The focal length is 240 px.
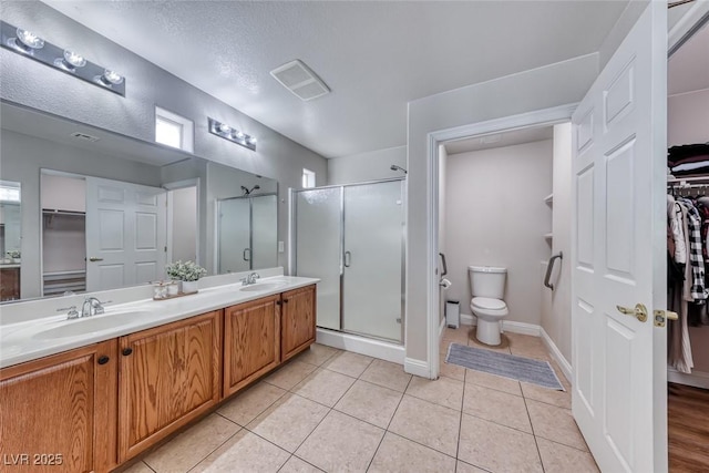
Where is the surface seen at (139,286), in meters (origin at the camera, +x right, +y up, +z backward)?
(-1.50, -0.35, -1.68)

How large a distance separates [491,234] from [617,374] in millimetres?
2336

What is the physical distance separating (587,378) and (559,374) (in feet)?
3.19

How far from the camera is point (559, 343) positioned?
229 centimetres

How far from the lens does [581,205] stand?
1.49 metres

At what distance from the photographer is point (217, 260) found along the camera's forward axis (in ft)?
7.26

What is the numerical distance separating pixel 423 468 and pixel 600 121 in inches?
81.4

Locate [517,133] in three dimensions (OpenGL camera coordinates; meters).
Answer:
(1.90, 1.20, -2.80)

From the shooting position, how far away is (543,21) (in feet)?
4.57

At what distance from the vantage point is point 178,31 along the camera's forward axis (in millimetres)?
1456

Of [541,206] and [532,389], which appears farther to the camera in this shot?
[541,206]

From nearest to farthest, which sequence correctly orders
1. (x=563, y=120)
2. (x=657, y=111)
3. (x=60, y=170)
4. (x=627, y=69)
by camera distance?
1. (x=657, y=111)
2. (x=627, y=69)
3. (x=60, y=170)
4. (x=563, y=120)

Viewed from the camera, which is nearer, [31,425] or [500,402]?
[31,425]

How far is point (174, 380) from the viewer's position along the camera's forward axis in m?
1.39

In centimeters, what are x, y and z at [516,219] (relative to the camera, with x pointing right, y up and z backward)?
(210, 21, -311)

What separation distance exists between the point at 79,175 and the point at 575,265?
318 centimetres

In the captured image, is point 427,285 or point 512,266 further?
point 512,266

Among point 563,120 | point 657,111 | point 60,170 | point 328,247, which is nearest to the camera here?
point 657,111

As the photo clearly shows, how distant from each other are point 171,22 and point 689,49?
124 inches

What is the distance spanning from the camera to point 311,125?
2.64 meters

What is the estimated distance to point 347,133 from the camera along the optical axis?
2.87 metres

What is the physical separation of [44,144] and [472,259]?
4013mm

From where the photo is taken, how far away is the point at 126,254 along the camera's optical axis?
1648 mm
